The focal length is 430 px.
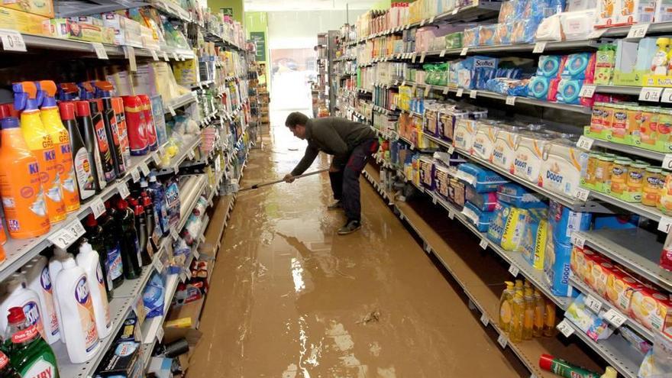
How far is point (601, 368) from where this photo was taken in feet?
8.34

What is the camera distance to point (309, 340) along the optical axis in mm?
3027

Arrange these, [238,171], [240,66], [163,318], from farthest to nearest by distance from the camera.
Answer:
1. [240,66]
2. [238,171]
3. [163,318]

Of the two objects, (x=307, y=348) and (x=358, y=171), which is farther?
(x=358, y=171)

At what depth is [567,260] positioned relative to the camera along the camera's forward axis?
2352 mm

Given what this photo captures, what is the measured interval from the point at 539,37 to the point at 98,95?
2.38 meters

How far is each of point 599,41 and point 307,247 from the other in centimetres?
327

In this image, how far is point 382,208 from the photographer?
5840 millimetres

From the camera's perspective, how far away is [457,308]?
338cm

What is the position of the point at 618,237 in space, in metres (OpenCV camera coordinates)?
(1.44, 0.24, 2.21)

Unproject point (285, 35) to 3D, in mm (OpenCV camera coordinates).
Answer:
(-2016, -6093, 17266)

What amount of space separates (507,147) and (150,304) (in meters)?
2.44

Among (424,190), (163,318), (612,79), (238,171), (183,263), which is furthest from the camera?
(238,171)

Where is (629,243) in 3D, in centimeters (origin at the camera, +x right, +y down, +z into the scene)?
(145, 27, 214)

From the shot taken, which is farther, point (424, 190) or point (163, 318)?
point (424, 190)

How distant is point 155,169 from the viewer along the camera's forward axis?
2.95 metres

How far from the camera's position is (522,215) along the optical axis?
9.48 feet

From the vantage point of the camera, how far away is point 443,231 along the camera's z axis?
4406 mm

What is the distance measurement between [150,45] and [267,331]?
2.07 m

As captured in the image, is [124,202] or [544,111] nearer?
[124,202]

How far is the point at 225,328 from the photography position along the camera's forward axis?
125 inches

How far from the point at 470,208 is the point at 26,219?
2938 millimetres

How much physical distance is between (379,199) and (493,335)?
11.0 feet
